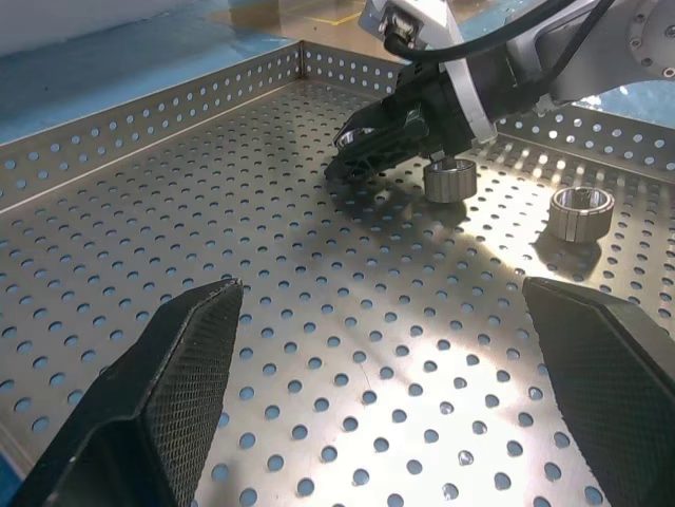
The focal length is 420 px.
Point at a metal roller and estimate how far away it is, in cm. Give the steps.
Position in the image: (448, 176)
Endpoints: (424, 179), (476, 179)
Apparent size = 476 − 424 = 52 px
Real size ≈ 3.4 cm
Depth = focal length × real size / apparent size = 420 × 3.4 / 52 = 27.5 cm
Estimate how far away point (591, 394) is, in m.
0.08
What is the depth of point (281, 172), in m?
0.32
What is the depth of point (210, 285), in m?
0.09
